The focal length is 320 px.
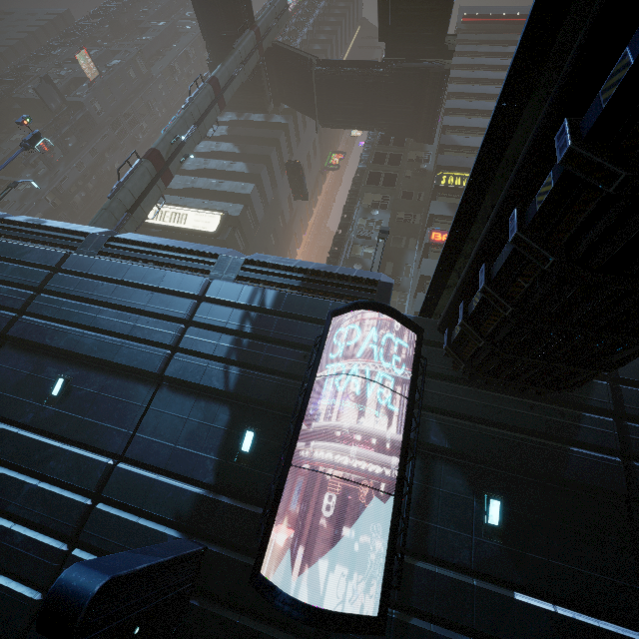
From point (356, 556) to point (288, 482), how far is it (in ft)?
6.86

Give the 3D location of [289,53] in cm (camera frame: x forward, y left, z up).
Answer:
(2956, 282, 2462)

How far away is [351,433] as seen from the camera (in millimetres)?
8305

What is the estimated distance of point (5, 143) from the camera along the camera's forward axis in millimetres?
44125

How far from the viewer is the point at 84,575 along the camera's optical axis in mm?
4176

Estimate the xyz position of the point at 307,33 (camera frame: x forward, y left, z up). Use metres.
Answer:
(43.47, 1.70, 38.92)

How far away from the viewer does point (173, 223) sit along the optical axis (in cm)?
2909

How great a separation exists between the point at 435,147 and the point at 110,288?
34.1 m

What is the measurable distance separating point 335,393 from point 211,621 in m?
5.37

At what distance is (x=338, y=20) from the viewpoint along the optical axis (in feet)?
160

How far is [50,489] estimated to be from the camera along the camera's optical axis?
8047mm

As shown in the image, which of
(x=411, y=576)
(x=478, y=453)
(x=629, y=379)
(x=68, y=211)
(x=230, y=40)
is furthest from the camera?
(x=68, y=211)

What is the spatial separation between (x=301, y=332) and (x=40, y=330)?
8625 mm

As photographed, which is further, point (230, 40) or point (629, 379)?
point (230, 40)

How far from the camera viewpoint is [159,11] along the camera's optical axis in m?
61.1

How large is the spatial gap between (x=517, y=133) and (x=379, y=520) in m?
8.02

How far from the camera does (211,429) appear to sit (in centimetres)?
866

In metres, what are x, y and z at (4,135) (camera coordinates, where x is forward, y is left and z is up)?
(45.41, 44.77, 26.18)

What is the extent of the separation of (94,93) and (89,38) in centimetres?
3238

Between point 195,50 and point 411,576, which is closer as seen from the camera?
point 411,576

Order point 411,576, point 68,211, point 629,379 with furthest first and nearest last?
point 68,211 → point 629,379 → point 411,576

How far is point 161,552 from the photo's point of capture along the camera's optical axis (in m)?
5.77

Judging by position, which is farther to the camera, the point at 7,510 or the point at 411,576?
the point at 7,510
